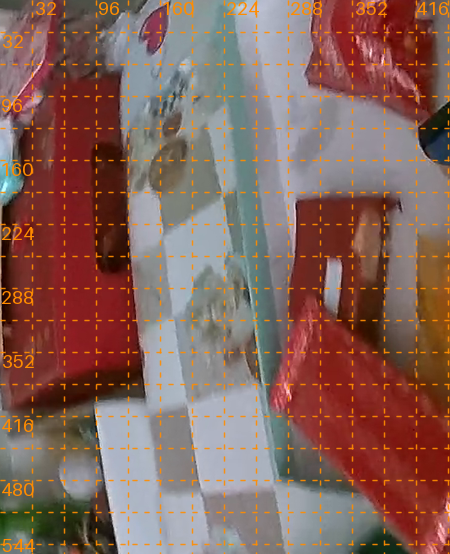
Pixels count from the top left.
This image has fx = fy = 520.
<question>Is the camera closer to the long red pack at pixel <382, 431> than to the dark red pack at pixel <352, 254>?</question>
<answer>yes</answer>
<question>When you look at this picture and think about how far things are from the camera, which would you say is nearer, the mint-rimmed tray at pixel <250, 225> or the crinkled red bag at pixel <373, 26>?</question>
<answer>crinkled red bag</answer>
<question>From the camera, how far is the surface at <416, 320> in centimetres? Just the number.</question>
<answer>21.8</answer>
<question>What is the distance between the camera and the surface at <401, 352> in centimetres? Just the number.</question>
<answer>22.0</answer>
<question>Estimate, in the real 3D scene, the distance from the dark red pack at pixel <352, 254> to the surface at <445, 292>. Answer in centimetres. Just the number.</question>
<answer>5.8</answer>
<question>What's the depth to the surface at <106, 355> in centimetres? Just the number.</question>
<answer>45.3</answer>
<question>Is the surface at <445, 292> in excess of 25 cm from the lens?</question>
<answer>no</answer>
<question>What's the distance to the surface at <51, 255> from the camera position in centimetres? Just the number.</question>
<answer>47.8</answer>
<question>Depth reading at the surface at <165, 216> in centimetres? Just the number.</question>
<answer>38.3</answer>
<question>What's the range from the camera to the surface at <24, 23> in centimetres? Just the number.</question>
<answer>61.6</answer>
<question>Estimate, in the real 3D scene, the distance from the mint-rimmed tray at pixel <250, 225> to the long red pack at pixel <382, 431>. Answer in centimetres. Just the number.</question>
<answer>13.0</answer>
